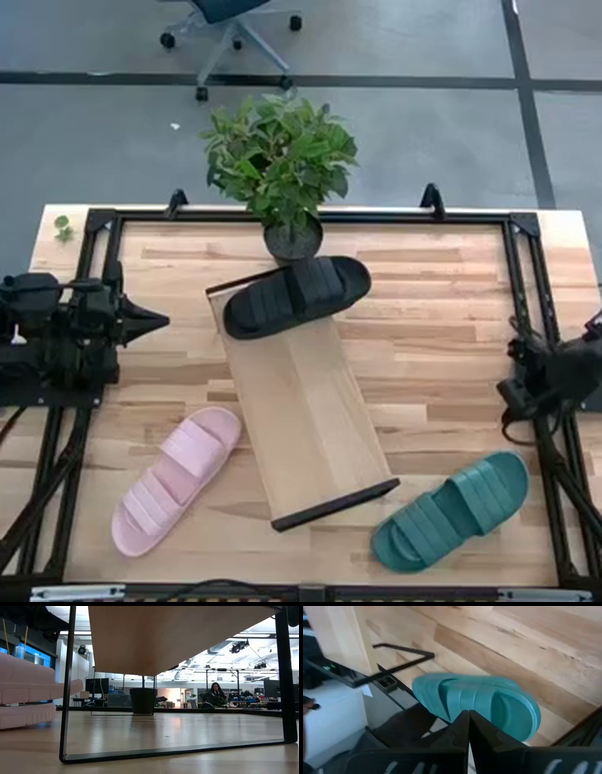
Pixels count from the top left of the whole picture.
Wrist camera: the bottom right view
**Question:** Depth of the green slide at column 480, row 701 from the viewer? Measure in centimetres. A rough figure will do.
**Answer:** 22 cm

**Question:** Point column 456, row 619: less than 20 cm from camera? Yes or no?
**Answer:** No

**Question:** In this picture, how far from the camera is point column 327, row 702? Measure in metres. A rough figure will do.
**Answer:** 2.57 m

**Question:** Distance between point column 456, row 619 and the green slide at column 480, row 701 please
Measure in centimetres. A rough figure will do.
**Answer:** 16 cm

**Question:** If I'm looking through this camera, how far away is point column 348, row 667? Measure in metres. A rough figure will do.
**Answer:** 0.29 m

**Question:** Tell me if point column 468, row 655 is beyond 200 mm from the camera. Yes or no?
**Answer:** Yes

